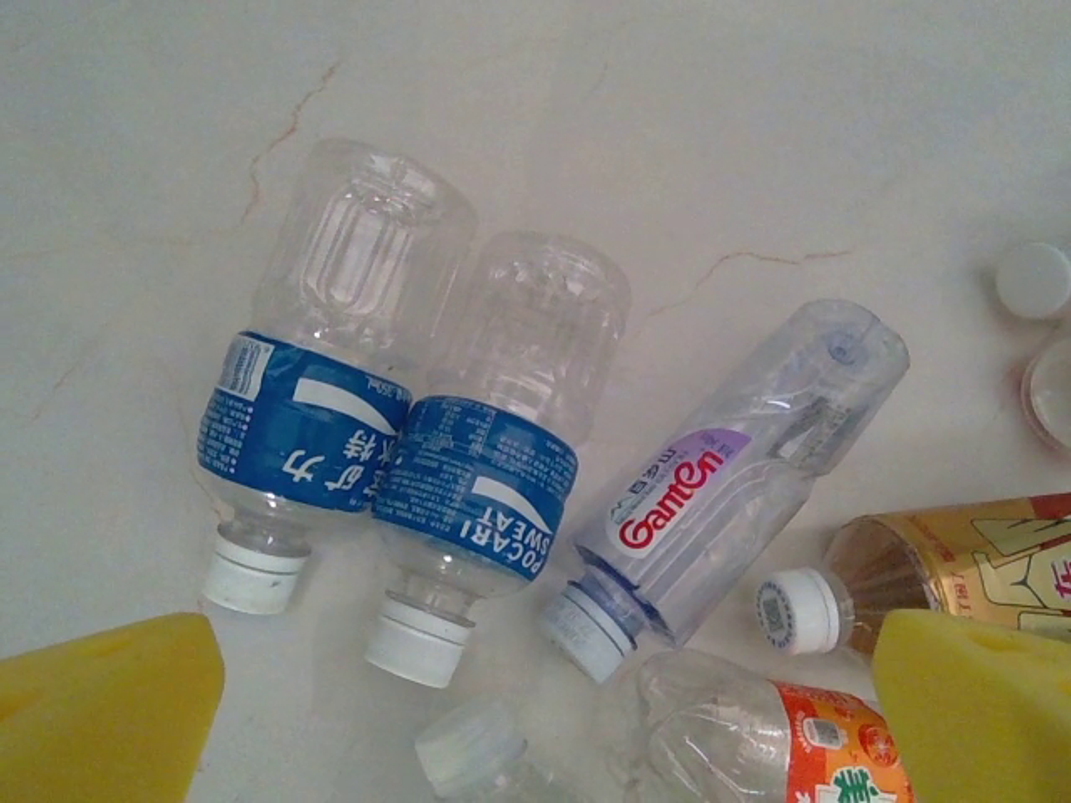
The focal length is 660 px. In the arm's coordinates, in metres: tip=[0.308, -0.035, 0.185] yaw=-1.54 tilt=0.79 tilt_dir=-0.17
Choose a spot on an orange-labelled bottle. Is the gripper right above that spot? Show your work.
Orange-labelled bottle: pixel (787, 736)
Spot straight below the gripper: (468, 632)
Gap right in the picture ≈ 0.100 m
Gap up in the picture ≈ -0.033 m
Picture right, in the arm's axes = (cos(yaw), sin(yaw)) = (cos(-1.54), sin(-1.54)) = (0.031, -1.000)
Picture up, in the arm's axes = (-sin(yaw), cos(yaw)) = (1.000, 0.031)
Move = gap right * picture right + gap up * picture up = 0.100 * (0.031, -1.000) + (-0.033) * (1.000, 0.031) = (-0.030, -0.101) m
Target = tip + move = (0.308, -0.035) + (-0.030, -0.101) = (0.278, -0.136) m
Length of the move = sqrt((-0.030)^2 + (-0.101)^2) = 0.105 m
Lined up (within 0.02 m)? 0.105 >= 0.02, so no
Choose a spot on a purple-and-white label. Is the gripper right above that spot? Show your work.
Purple-and-white label: pixel (676, 492)
Spot straight below the gripper: (468, 632)
Gap right in the picture ≈ 0.069 m
Gap up in the picture ≈ 0.045 m
Picture right, in the arm's axes = (cos(yaw), sin(yaw)) = (cos(-1.54), sin(-1.54)) = (0.031, -1.000)
Picture up, in the arm's axes = (-sin(yaw), cos(yaw)) = (1.000, 0.031)
Move = gap right * picture right + gap up * picture up = 0.069 * (0.031, -1.000) + 0.045 * (1.000, 0.031) = (0.047, -0.068) m
Target = tip + move = (0.308, -0.035) + (0.047, -0.068) = (0.355, -0.103) m
Length of the move = sqrt(0.047^2 + (-0.068)^2) = 0.083 m
Lined up (within 0.02 m)? 0.083 >= 0.02, so no
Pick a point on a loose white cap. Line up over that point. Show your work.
Loose white cap: pixel (1033, 278)
Spot straight below the gripper: (468, 632)
Gap right in the picture ≈ 0.270 m
Gap up in the picture ≈ 0.159 m
Picture right, in the arm's axes = (cos(yaw), sin(yaw)) = (cos(-1.54), sin(-1.54)) = (0.031, -1.000)
Picture up, in the arm's axes = (-sin(yaw), cos(yaw)) = (1.000, 0.031)
Move = gap right * picture right + gap up * picture up = 0.270 * (0.031, -1.000) + 0.159 * (1.000, 0.031) = (0.167, -0.265) m
Target = tip + move = (0.308, -0.035) + (0.167, -0.265) = (0.475, -0.300) m
Length of the move = sqrt(0.167^2 + (-0.265)^2) = 0.313 m
Lined up to begin with (within 0.02 m)? 0.313 >= 0.02, so no
